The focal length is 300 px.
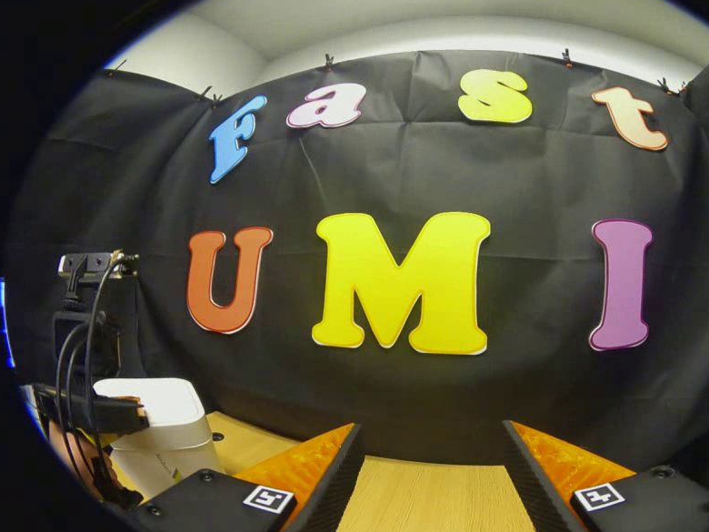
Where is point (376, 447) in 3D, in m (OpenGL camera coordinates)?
(0.024, -0.487, -0.571)

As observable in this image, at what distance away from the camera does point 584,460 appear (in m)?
0.06

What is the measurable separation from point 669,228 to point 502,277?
0.46 m

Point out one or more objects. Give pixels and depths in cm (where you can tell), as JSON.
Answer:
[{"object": "wall", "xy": [522, 399], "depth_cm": 44.5}, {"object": "tabletop", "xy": [431, 526]}, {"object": "bin", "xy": [163, 436]}]

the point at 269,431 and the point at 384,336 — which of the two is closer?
the point at 384,336

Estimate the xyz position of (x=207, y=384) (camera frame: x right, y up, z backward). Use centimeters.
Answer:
(-46.9, -36.6, -73.0)

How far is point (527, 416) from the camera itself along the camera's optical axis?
441 millimetres

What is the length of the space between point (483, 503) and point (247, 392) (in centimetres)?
63.4

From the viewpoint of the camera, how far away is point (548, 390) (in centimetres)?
42.6

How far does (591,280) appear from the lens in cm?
41.6

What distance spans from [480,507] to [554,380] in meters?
0.35

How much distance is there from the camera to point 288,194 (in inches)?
27.60

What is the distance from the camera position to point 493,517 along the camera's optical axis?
0.30 meters

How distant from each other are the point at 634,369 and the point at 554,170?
53.1 cm

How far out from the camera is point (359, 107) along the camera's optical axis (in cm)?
69.1

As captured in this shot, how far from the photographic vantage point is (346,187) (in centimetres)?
64.0

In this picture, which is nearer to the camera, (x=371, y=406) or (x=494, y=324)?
(x=494, y=324)
